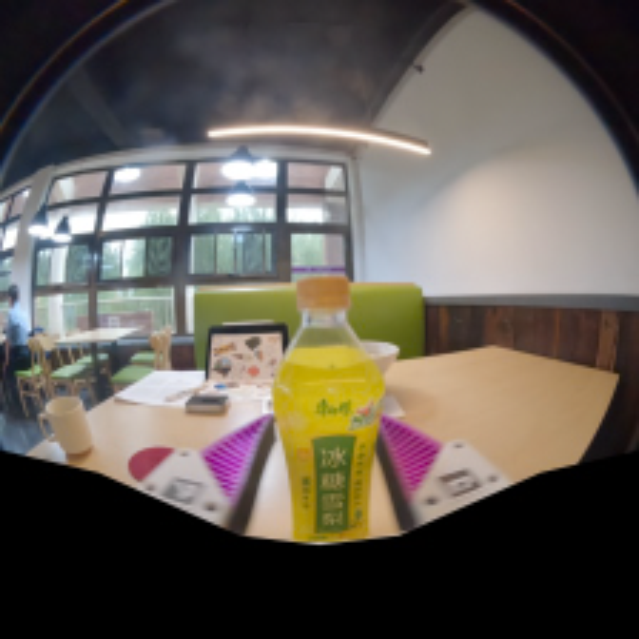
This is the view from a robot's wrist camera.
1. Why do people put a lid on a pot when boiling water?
A lid traps heat, so the water boils faster.
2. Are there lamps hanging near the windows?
Yes, there are
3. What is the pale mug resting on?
The light wooden table
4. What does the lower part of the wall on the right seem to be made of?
Dark wood panels
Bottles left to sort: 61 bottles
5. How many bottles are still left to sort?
61 bottles
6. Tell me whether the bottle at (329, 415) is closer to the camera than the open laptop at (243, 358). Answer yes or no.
yes
